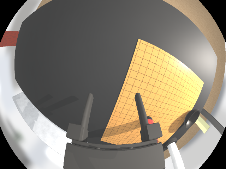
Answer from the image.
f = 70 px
(1) Which one is less deep in the scene, the spot at (117, 41) or the spot at (74, 92)? Tell me briefly.
Solution: the spot at (117, 41)
(2) Is the gap between the camera and the bowl at pixel (189, 116) smaller than 0.4 m? Yes or no?
Solution: Yes
(3) I'd like the distance from the camera to the spot at (97, 122). Give it in m. Answer in a sentence.
Solution: It's 0.25 m away.
(4) From where the camera stands, is the spot at (161, 93) or the spot at (41, 120) closer? Tell me briefly.
Solution: The spot at (161, 93), I think.
(5) Camera distance of the spot at (41, 70) (m)? Answer in a sentence.
Solution: The depth is 0.22 m.
(6) Tell me the distance from the camera to the spot at (124, 58). Give it in m. Answer in a sentence.
Solution: I'd estimate 0.18 m.
(7) How far do you reckon the spot at (41, 120) is from the bowl at pixel (189, 116) (m)? Tell me briefly.
Solution: approx 1.05 m
